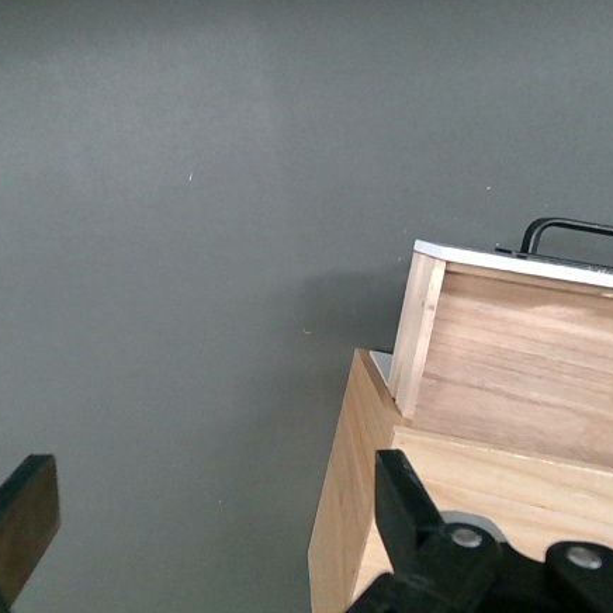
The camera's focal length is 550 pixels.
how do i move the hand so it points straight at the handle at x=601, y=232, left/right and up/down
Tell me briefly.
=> Move 280 mm right and 77 mm up to align with the handle at x=601, y=232.
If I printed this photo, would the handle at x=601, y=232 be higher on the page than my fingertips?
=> Yes.
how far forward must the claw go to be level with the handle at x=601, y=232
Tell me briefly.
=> About 264 mm.
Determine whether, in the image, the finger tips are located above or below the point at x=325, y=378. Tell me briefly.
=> The finger tips appear below the point at x=325, y=378 in the image.
